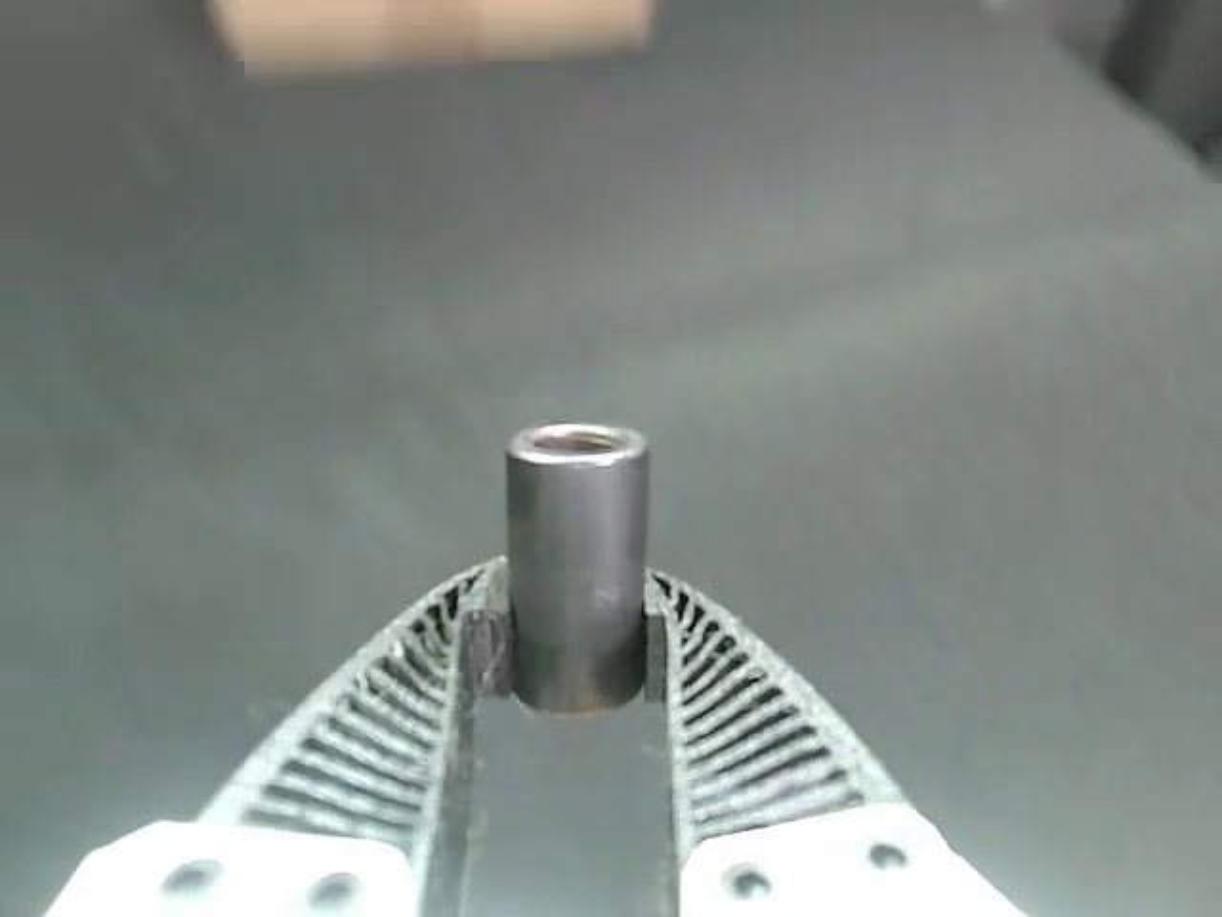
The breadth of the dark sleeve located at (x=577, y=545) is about 1.9 cm.
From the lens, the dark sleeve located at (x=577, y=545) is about 11.7 cm away.
